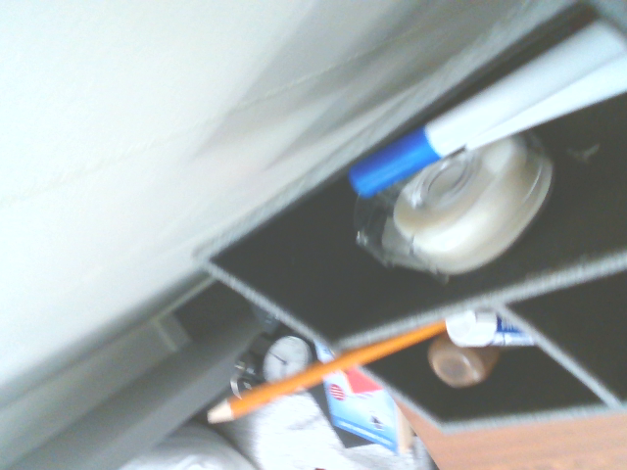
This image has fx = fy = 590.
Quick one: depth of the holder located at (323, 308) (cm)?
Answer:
25.6 cm
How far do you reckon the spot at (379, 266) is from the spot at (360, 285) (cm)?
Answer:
1.5 cm
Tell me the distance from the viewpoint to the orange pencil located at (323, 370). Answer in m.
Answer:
0.247 m
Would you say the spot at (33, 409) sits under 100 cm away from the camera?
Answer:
no
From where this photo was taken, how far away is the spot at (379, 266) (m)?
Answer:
0.277 m
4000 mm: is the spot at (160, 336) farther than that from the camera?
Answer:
no
